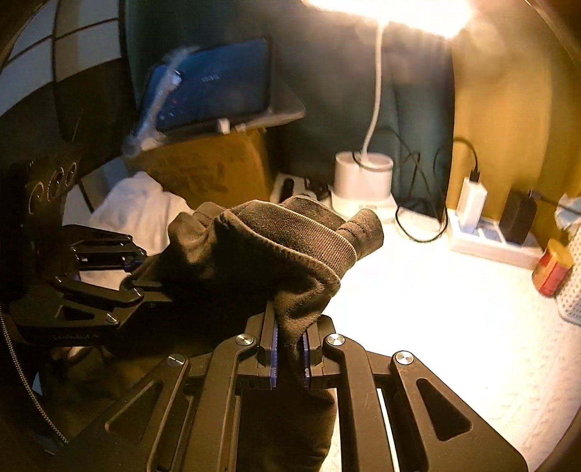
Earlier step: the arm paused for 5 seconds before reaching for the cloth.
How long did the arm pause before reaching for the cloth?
5 seconds

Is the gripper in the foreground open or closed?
The gripper is closed on the dark fabric.

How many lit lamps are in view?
One lamp

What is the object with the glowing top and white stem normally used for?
It is normally used to light up the area around it.

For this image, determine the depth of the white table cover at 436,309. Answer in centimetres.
~18.1 centimetres

